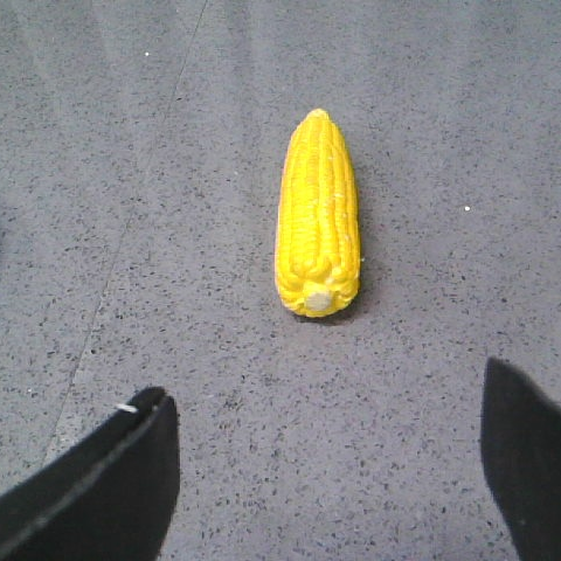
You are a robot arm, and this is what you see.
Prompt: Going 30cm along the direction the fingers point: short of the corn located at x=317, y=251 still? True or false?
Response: false

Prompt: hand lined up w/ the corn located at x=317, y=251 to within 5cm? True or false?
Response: true

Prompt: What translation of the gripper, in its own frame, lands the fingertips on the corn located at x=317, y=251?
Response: left by 0.7cm; down by 2.6cm; forward by 18.3cm

